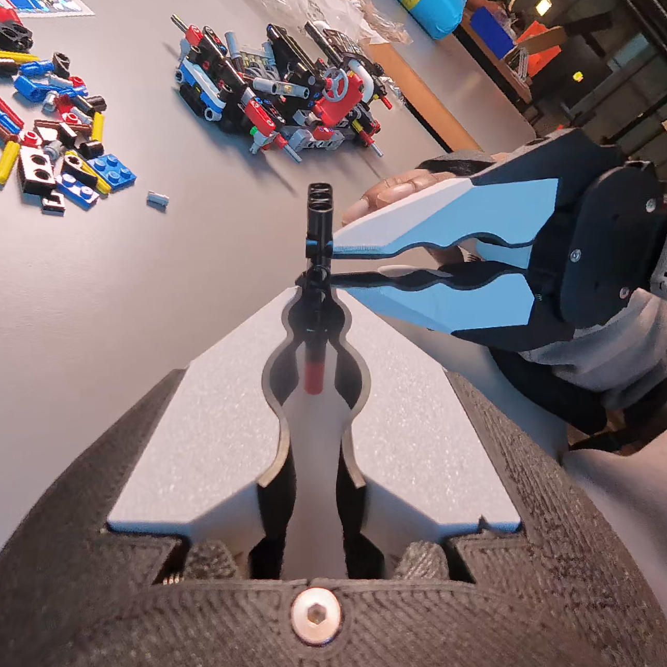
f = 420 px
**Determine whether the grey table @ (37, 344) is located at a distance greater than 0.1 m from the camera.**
yes

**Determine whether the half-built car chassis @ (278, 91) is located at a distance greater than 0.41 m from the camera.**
no

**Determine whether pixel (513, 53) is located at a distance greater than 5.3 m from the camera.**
no

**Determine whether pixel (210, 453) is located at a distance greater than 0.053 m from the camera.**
yes

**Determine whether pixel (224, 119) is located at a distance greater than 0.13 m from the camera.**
yes

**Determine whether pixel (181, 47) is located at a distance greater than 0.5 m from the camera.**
no

